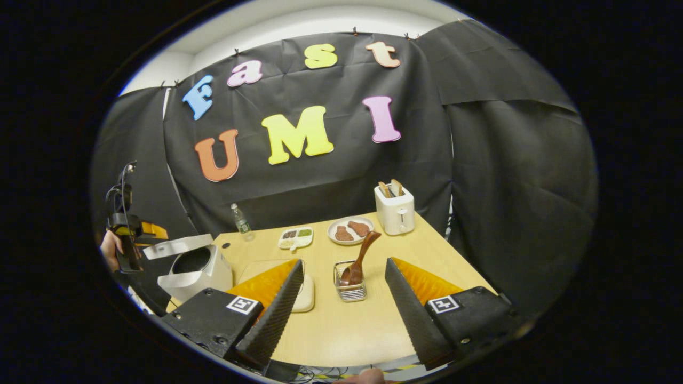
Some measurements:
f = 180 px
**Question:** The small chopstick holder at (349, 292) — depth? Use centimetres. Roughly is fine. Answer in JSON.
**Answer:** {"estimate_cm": 37}

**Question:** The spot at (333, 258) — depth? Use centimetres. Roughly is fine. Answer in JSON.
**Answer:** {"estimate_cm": 59}

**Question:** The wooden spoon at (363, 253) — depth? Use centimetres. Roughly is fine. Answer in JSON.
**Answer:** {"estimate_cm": 41}

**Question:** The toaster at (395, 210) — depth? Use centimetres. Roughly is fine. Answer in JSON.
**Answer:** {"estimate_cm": 61}

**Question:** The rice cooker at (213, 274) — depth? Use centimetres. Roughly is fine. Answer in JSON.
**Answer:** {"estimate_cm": 33}

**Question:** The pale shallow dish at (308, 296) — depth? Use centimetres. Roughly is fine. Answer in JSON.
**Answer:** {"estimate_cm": 38}

